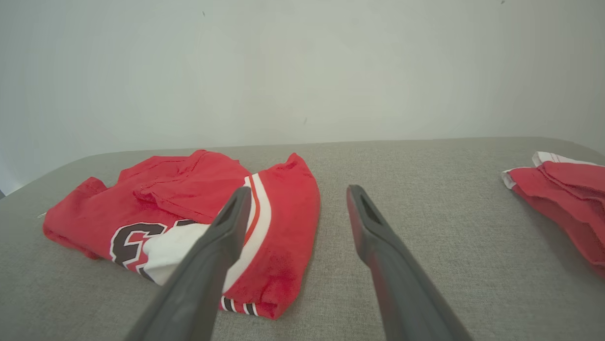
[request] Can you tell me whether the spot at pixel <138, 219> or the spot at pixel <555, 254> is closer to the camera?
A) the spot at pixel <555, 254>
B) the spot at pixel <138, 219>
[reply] A
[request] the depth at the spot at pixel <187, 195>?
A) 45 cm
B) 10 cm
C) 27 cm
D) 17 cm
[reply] C
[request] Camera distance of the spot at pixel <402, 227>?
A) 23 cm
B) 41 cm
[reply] A
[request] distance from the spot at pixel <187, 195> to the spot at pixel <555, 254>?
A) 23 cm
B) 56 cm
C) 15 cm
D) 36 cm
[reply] D
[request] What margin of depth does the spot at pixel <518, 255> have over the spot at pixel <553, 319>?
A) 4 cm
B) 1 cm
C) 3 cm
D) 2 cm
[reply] A
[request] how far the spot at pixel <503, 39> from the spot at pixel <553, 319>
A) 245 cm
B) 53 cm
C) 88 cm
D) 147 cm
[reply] B
